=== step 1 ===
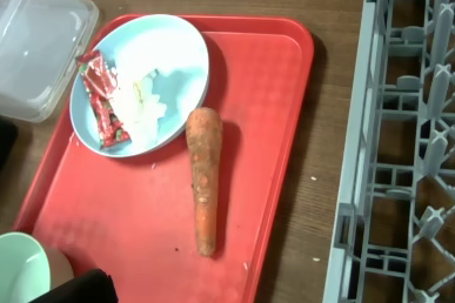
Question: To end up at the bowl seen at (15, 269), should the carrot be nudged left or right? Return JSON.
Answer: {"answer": "left"}

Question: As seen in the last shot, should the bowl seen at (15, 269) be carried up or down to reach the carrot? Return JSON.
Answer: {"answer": "up"}

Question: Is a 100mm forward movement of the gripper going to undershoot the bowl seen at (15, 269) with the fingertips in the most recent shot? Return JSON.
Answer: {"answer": true}

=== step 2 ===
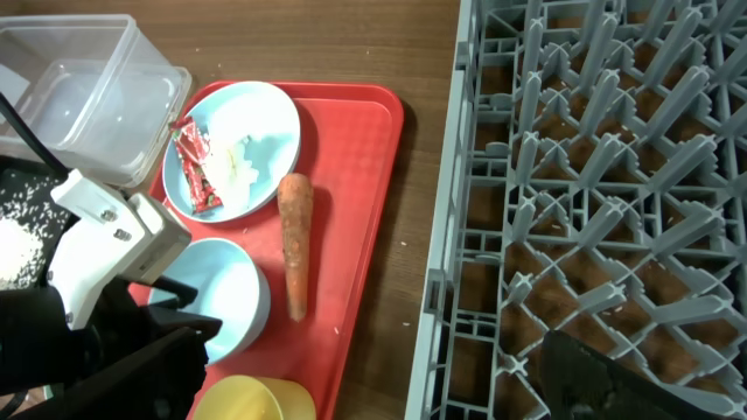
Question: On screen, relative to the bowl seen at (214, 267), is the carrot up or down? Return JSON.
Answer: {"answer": "up"}

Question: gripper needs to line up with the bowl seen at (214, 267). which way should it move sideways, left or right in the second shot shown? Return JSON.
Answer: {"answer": "left"}

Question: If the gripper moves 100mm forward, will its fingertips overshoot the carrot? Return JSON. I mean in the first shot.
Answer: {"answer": false}

